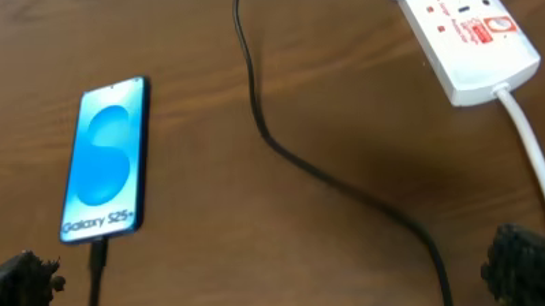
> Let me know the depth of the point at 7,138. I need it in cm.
43.7
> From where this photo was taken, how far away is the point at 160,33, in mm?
449
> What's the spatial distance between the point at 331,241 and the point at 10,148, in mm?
330
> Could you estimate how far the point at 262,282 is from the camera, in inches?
12.2
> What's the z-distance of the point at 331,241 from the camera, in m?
0.310
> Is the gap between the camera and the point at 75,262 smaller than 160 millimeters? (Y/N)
N
